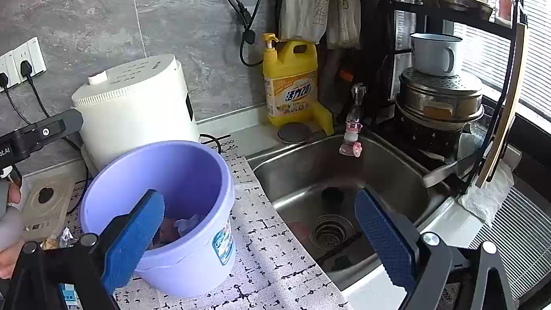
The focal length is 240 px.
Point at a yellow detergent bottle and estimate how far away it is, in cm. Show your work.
Position in the image: (290, 71)
Edge pixels: (289, 122), (290, 40)
Apparent span = sqrt((290 - 289)**2 + (122 - 40)**2) = 82 px
Real span ~ 20.7 cm
Depth = focal length * real span / apparent span = 240 * 20.7 / 82 = 60.6 cm
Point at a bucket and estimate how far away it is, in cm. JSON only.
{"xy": [193, 178], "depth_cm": 34.0}
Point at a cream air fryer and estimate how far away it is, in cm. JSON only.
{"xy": [136, 103], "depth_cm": 31.2}
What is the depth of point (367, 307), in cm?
22.8
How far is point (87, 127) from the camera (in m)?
0.31
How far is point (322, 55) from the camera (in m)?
0.64
